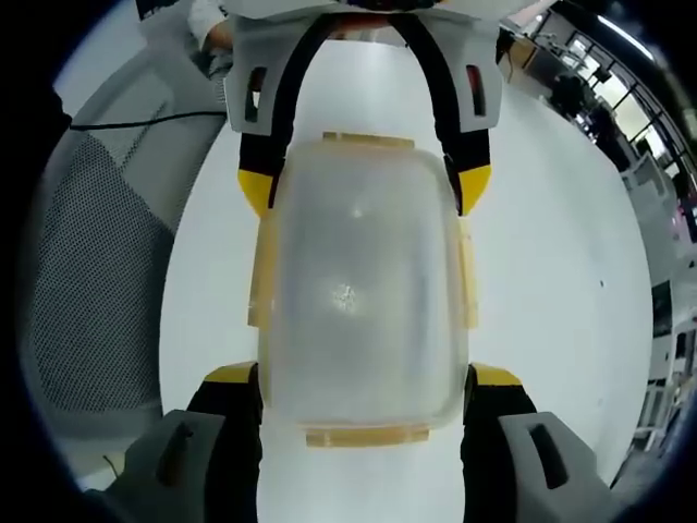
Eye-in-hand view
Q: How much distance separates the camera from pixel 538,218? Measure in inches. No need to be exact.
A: 9 inches
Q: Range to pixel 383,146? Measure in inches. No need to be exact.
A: 7 inches
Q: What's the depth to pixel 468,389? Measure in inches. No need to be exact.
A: 3 inches
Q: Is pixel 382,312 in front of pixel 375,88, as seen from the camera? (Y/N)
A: Y
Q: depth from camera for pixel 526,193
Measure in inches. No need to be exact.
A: 9 inches
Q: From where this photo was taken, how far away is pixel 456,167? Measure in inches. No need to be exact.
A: 4 inches
